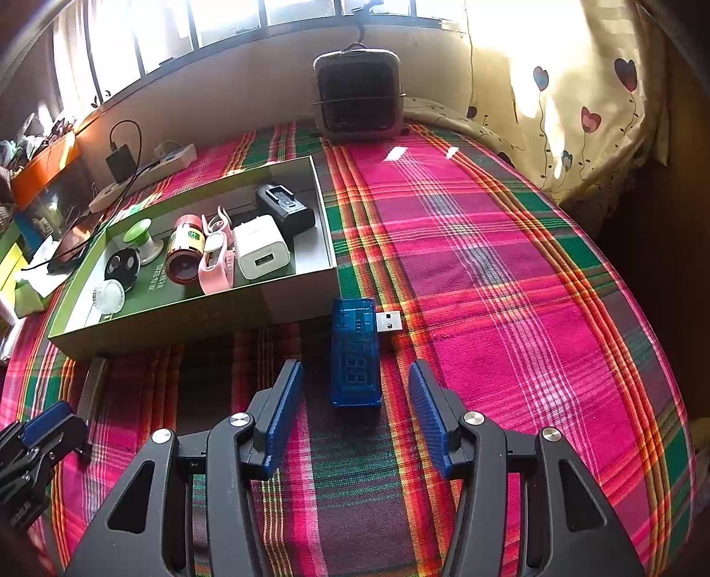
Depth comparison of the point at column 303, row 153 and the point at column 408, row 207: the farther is the point at column 303, row 153.
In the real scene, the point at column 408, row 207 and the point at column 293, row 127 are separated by 343mm, point to point.
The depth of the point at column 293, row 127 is 417mm.
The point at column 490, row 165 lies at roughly 274mm from the camera.
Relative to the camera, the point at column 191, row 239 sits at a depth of 165mm.
